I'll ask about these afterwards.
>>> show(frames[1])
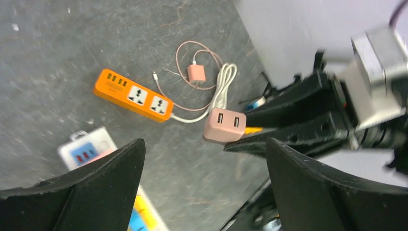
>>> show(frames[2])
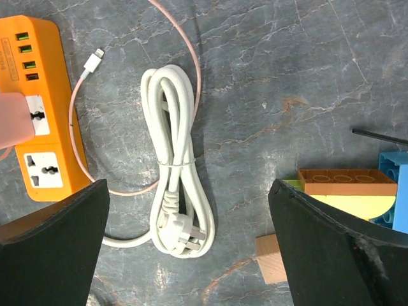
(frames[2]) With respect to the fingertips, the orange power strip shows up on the left side of the frame.
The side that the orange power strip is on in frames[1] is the left.
